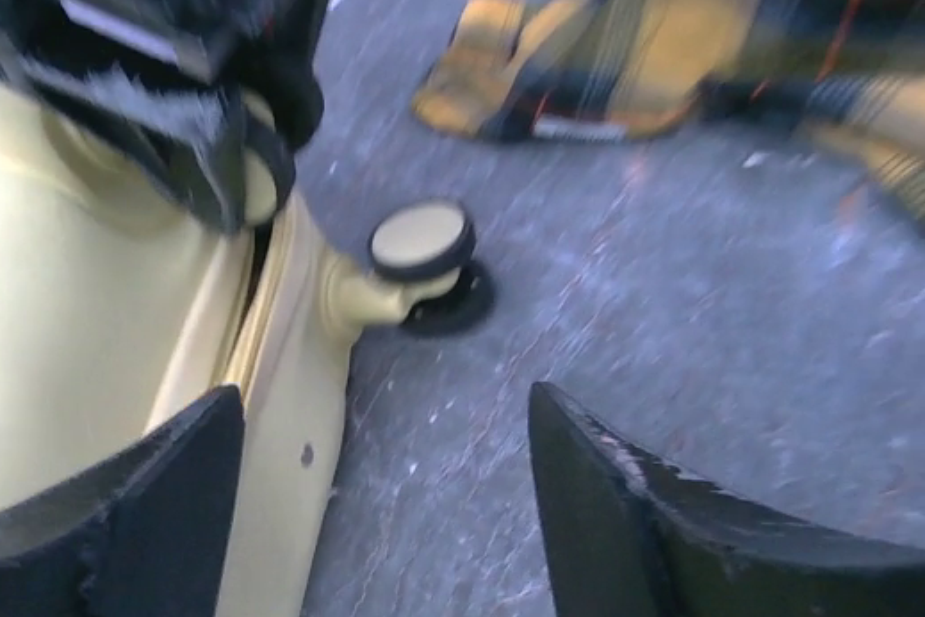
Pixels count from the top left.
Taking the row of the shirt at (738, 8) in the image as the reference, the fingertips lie below it.
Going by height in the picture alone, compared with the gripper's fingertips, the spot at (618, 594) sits lower.
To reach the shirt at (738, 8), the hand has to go right.
